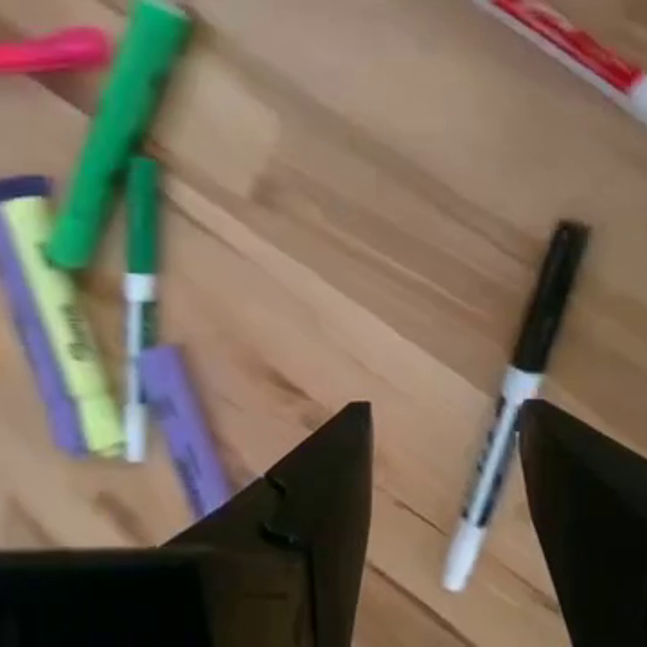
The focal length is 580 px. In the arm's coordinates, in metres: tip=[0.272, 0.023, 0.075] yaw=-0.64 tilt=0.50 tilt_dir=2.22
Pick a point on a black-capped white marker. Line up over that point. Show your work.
Black-capped white marker: pixel (516, 385)
Spot straight below the gripper: (554, 331)
Offset right in the image ≈ -0.011 m
Offset up in the image ≈ -0.019 m
Image right, in the arm's axes = (cos(yaw), sin(yaw)) = (cos(-0.64), sin(-0.64)) = (0.802, -0.597)
Image up, in the arm's axes = (-sin(yaw), cos(yaw)) = (0.597, 0.802)
Move = offset right · image right + offset up · image up = -0.011 · (0.802, -0.597) + (-0.019) · (0.597, 0.802) = (-0.020, -0.009) m
Goal = tip + move = (0.272, 0.023) + (-0.020, -0.009) = (0.252, 0.014) m
Distance to move = √((-0.020)² + (-0.009)²) = 0.022 m
Lined up to begin with (within 0.02 m)? 0.022 ≥ 0.02, so no
